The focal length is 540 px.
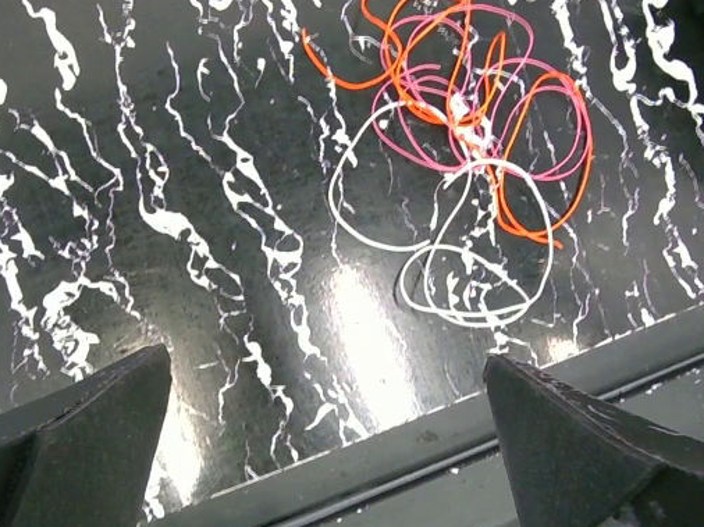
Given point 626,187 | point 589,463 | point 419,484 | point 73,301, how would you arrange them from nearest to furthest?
1. point 589,463
2. point 73,301
3. point 419,484
4. point 626,187

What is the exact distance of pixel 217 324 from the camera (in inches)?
13.57

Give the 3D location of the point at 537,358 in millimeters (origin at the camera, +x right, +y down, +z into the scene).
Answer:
(131, 67, 381)

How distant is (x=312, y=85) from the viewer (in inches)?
14.58

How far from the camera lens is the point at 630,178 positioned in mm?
406

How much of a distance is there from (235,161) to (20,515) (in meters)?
0.30

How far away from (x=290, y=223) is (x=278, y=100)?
3.23 inches

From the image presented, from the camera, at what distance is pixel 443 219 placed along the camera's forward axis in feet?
1.24

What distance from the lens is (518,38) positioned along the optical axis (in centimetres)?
40.1

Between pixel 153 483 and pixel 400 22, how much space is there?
0.35 metres

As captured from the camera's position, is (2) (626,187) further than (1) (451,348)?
Yes

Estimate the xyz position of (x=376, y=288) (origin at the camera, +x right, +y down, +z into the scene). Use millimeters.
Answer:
(16, 17, 365)

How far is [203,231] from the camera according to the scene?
0.35 metres

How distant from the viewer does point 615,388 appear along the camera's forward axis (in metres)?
0.39

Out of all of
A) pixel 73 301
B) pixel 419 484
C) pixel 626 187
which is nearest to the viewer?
pixel 73 301

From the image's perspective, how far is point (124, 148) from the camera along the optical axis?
1.131ft

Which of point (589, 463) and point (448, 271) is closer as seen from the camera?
point (589, 463)

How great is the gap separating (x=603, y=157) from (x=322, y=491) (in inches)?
12.23

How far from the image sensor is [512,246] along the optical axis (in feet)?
1.26

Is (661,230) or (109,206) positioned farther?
(661,230)

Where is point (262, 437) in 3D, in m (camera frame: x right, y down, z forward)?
(-0.058, 0.113, 0.343)

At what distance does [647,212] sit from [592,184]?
0.05 meters
